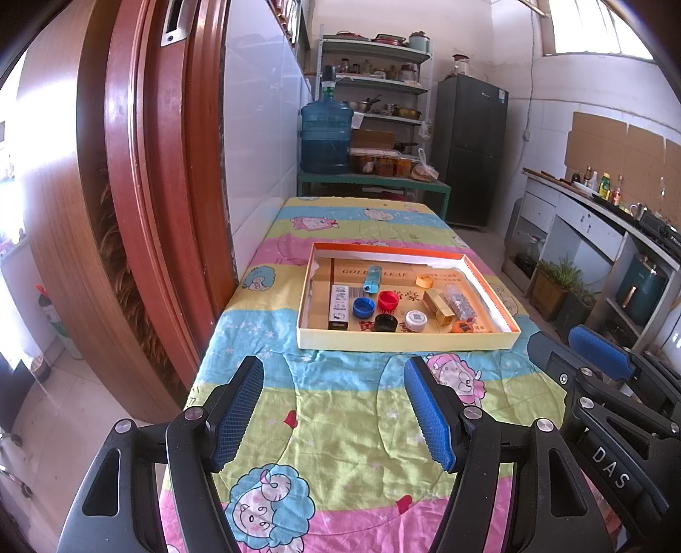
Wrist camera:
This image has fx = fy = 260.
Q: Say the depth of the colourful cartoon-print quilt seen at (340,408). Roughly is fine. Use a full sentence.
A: From where the picture was taken, the colourful cartoon-print quilt seen at (340,408) is about 24 centimetres away.
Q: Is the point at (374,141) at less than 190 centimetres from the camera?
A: Yes.
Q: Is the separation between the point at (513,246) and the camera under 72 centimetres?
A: No.
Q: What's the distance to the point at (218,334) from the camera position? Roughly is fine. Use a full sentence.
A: The point at (218,334) appears at a camera distance of 31 centimetres.
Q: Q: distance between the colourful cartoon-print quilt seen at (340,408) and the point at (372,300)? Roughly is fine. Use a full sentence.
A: The direct distance between the colourful cartoon-print quilt seen at (340,408) and the point at (372,300) works out to 16 centimetres.
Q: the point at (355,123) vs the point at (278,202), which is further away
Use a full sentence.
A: Of the point at (355,123) and the point at (278,202), the one sitting further away is the point at (355,123).
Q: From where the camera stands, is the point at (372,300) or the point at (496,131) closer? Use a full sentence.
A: Between the point at (372,300) and the point at (496,131), the lens is nearest to the point at (372,300).
